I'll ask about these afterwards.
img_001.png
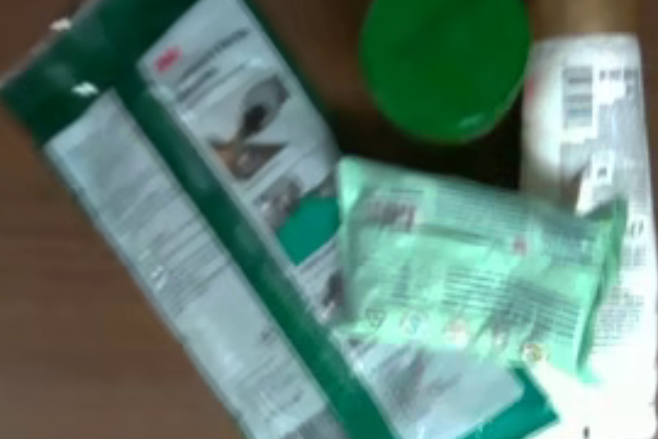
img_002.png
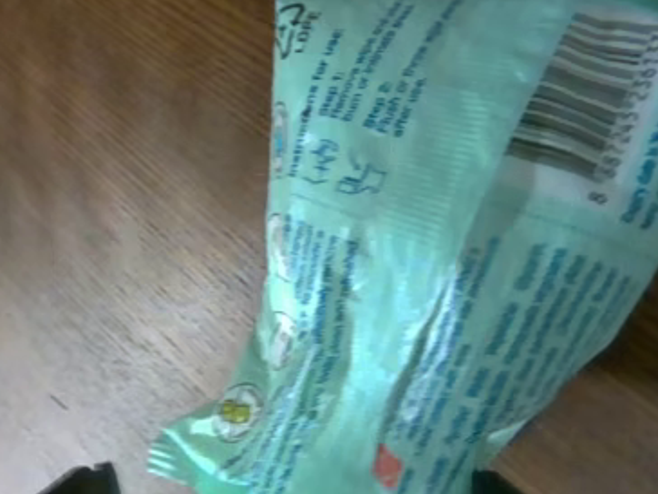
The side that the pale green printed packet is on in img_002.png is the right.
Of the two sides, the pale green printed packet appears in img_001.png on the right.
